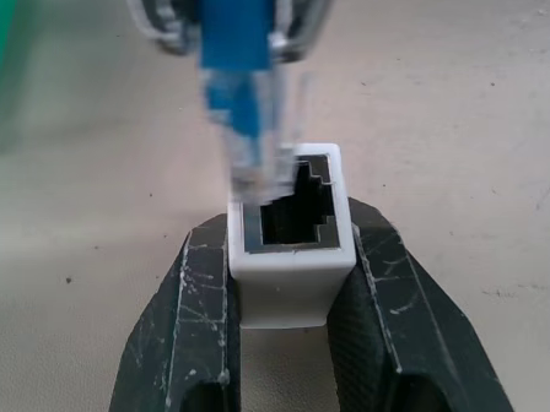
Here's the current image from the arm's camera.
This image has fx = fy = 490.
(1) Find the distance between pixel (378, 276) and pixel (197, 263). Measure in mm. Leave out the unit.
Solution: 27
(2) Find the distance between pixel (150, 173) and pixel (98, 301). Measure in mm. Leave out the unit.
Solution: 33
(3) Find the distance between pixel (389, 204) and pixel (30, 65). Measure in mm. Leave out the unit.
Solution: 111
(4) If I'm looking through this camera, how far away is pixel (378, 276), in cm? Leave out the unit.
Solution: 7.1
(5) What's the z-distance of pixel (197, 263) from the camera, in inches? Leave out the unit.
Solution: 2.9
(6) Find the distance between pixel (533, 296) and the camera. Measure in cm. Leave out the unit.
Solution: 9.8
